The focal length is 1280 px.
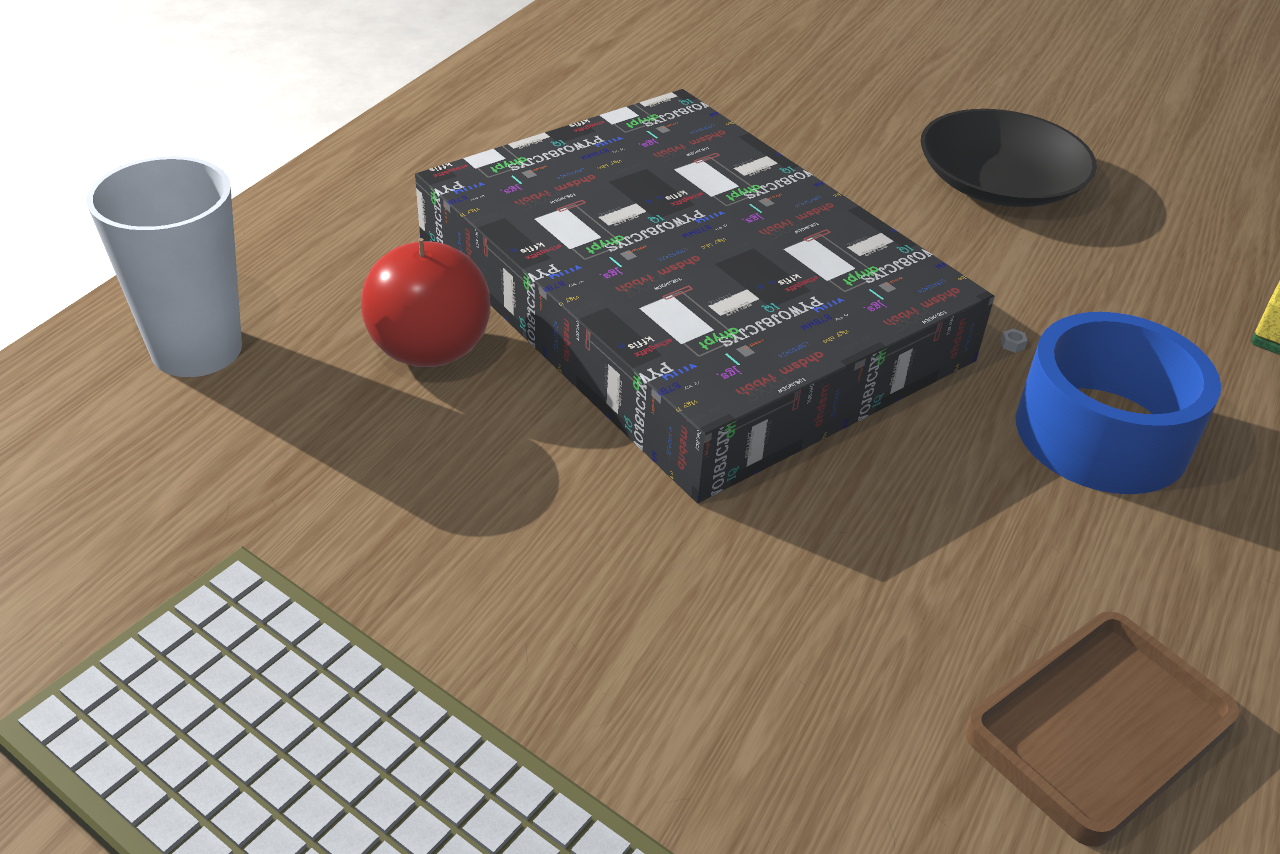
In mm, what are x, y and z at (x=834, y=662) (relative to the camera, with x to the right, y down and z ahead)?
(87, 106, 575)

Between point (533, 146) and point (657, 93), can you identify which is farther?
point (657, 93)

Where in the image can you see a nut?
(1014,340)

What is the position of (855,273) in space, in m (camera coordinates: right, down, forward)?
(0.121, -0.086, 0.718)

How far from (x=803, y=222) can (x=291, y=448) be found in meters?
0.319

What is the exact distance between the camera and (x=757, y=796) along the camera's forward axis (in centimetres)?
52.3

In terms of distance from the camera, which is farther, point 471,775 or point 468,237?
point 468,237

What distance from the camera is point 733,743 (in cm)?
54.1

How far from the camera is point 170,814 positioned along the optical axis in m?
0.486

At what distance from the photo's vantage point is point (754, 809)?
518 millimetres

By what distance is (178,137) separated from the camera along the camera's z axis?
7.082 ft

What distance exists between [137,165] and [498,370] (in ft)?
0.709

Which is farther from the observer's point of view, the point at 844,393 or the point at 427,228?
the point at 427,228

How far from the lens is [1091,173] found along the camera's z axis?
0.858 meters

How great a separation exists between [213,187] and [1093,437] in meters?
0.473

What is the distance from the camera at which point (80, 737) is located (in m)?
0.509

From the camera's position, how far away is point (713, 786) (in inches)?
20.68

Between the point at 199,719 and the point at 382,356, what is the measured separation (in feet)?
0.843
